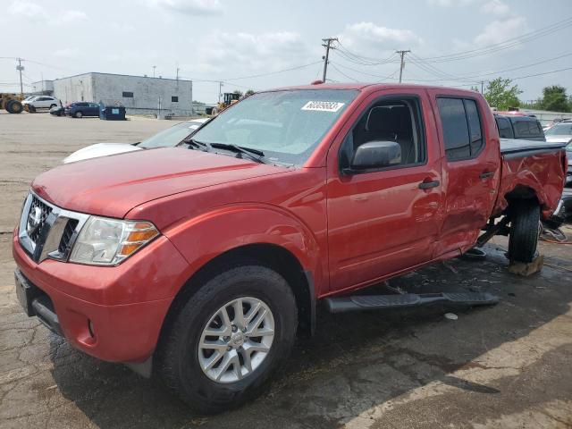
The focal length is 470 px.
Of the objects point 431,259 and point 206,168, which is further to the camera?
point 431,259

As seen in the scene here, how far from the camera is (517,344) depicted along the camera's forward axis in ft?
12.1

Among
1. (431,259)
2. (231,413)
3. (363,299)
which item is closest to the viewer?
(231,413)

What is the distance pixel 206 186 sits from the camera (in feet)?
8.28

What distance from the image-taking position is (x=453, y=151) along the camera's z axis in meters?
3.94

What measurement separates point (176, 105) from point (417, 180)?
80730mm

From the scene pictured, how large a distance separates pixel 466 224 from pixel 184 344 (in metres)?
2.85

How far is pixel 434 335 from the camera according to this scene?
12.4 ft

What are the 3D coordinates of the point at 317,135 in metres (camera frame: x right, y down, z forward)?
(0.21, -0.52, 3.13)

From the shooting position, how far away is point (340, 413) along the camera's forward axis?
2.72 m

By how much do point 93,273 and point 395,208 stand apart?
206 cm

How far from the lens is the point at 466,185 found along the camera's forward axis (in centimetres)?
402

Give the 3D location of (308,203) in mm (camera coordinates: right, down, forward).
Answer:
(137, -67, 2854)

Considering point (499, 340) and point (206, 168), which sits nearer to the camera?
point (206, 168)

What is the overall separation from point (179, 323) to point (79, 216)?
0.74m

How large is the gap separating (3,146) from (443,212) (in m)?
16.4

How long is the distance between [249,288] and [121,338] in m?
0.70

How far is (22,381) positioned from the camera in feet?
9.61

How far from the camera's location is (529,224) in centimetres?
530

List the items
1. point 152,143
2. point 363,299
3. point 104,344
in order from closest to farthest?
point 104,344, point 363,299, point 152,143

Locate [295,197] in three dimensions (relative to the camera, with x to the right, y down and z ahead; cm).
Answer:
(6, -10, 279)

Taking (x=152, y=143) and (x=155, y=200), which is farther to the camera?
(x=152, y=143)

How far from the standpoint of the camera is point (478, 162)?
4.15 metres
